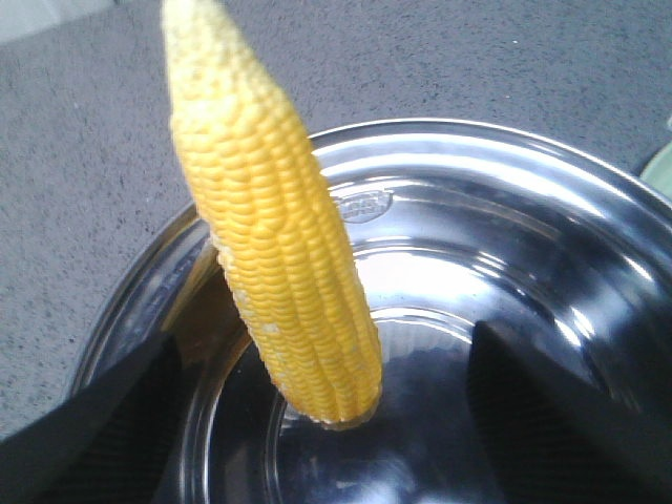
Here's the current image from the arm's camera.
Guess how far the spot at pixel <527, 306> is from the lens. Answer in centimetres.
I'd say 23.4 cm.
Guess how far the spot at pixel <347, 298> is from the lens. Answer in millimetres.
About 149 mm.
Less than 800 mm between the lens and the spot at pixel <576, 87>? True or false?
true
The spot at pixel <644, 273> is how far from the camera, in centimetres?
18.7 cm.
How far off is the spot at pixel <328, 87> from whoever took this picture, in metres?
I'd estimate 0.393 m.
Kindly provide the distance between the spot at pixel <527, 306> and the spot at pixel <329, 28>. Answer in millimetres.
Looks like 286 mm.
